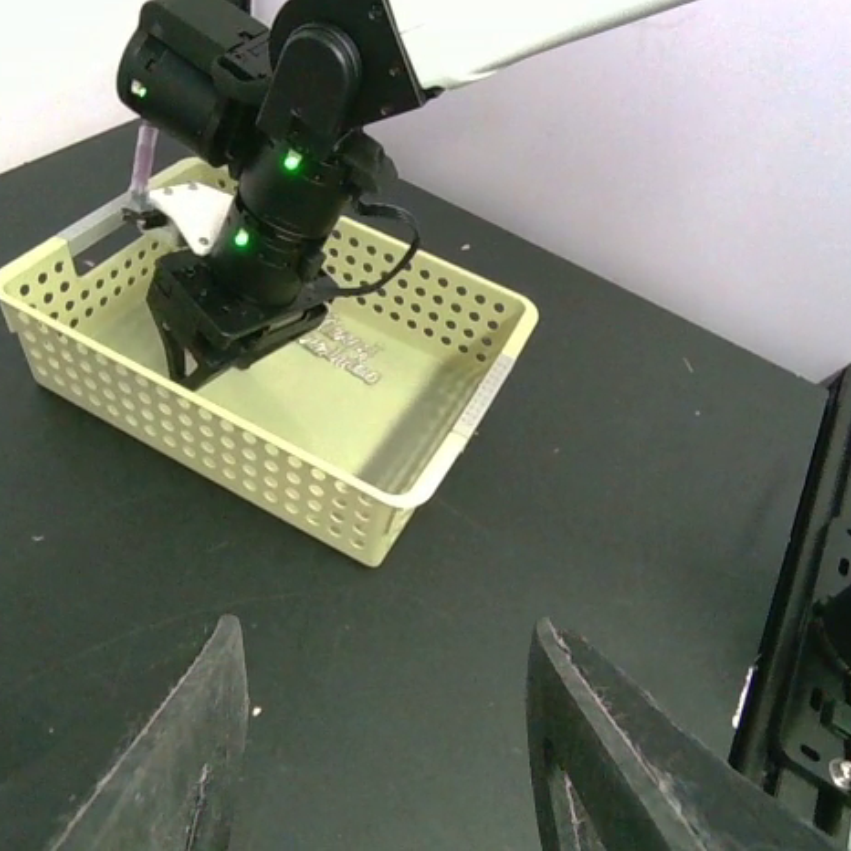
[request] What's the remaining forward stroke to the pale green perforated plastic basket at (400,504)?
A. 9.3 inches B. 2.3 inches C. 4.6 inches
[reply] A
